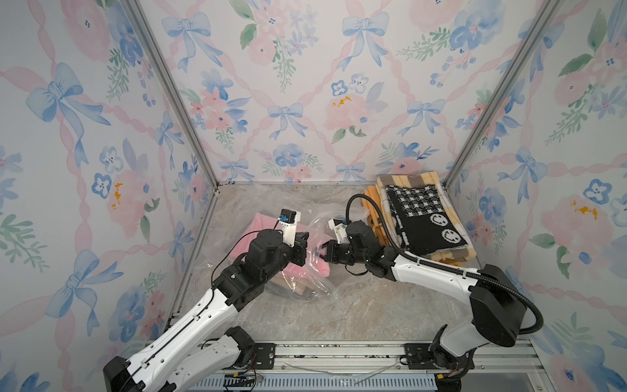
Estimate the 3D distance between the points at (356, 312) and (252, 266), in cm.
48.3
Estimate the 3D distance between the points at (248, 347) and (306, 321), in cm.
22.9
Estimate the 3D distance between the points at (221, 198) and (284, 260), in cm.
72.4
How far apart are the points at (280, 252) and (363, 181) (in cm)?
84.3
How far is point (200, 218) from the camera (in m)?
1.156
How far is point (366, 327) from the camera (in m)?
0.818
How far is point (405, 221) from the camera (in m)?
0.939
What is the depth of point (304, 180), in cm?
126.6
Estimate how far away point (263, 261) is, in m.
0.521
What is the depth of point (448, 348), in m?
0.629
